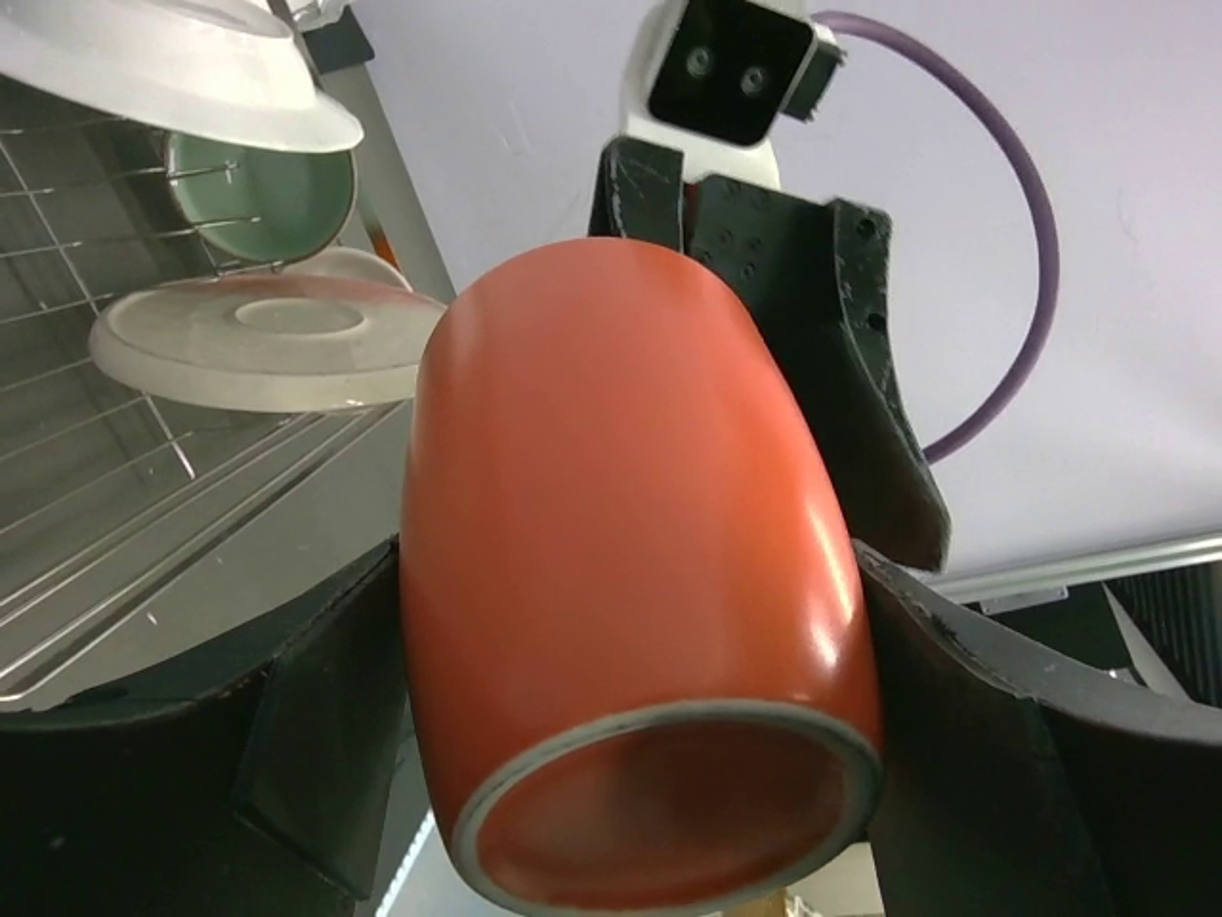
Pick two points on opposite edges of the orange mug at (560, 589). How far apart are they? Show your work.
True size ~ 6.6 cm
Opposite edges: (402, 618), (848, 539)
Size in the image = sqrt((848 - 402)**2 + (618 - 539)**2) = 453 px
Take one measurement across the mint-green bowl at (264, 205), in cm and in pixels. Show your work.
True size ~ 11.3 cm
Opposite edges: (172, 193), (351, 212)
Size in the image = sqrt((351 - 172)**2 + (212 - 193)**2) = 180 px
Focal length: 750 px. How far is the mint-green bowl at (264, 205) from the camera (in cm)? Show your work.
Depth = focal length * true size / size in the image = 750 * 11.3 / 180 = 47.1 cm
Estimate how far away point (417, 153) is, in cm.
88.2
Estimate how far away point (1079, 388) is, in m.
0.847
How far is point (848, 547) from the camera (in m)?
0.112
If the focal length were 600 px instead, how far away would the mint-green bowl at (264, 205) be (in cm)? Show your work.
Depth = focal length * true size / size in the image = 600 * 11.3 / 180 = 37.7 cm
